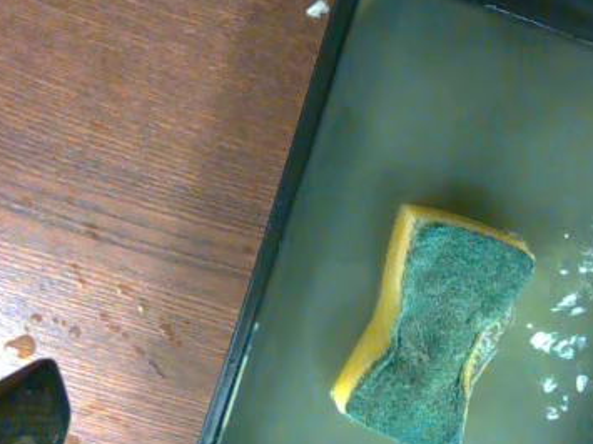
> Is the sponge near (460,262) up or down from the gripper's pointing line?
down
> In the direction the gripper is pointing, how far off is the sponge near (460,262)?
11.2 cm
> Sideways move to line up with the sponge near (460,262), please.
5.0 cm right
